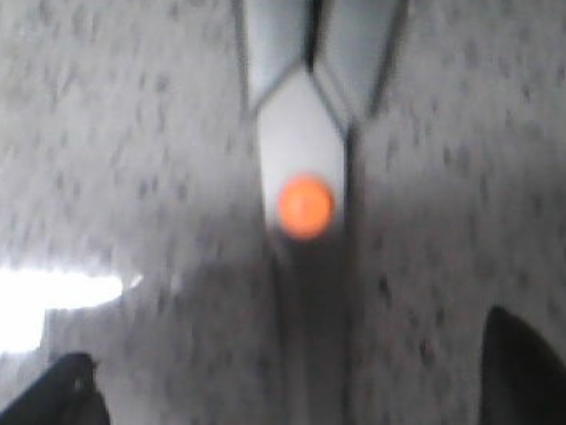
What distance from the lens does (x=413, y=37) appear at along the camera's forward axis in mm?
146

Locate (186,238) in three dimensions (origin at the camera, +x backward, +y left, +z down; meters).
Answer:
(-0.149, 0.018, 0.005)

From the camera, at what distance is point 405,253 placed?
149 millimetres

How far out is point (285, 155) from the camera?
142 millimetres

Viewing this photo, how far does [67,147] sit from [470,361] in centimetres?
8.6

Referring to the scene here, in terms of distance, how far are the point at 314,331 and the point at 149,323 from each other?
3.1cm

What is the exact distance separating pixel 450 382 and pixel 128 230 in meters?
0.067

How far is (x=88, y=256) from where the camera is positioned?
149mm

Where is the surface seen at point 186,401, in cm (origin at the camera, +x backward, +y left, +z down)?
(-15.1, 1.8, 3.6)

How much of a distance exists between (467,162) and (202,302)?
57 millimetres

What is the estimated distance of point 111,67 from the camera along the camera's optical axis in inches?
5.75

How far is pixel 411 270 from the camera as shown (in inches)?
5.89

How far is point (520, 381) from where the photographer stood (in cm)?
10.1

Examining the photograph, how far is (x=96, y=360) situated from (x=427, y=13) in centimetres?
9.0

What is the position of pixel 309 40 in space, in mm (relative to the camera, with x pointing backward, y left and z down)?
(-139, -5, -31)

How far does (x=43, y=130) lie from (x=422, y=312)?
0.259 ft

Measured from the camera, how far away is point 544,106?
147 millimetres

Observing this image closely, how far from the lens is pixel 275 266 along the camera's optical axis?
146mm
